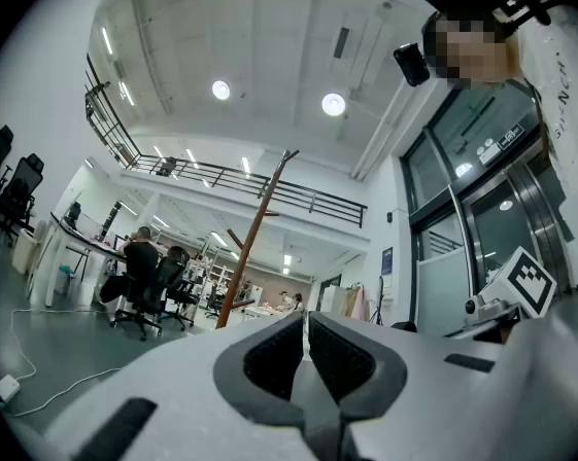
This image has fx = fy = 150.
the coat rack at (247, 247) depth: 2 ft.
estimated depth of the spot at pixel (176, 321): 7 ft.
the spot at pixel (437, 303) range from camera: 5 ft.
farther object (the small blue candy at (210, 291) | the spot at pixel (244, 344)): Not found.
